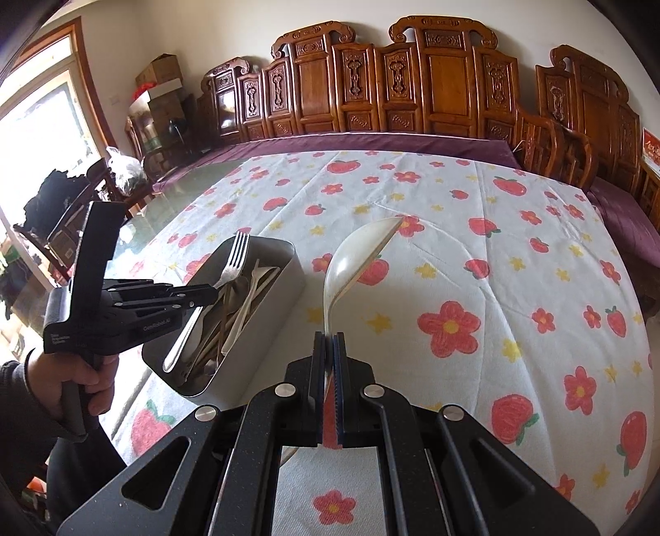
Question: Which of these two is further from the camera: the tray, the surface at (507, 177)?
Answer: the surface at (507, 177)

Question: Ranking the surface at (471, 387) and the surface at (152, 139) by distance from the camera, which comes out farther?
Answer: The surface at (152, 139) is deeper.

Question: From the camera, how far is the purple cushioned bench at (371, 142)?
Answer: I'd estimate 97.2 cm.

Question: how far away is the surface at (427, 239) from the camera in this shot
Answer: That's 33.7 cm.

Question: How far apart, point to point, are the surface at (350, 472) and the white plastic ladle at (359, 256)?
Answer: The distance is about 17.6 cm.

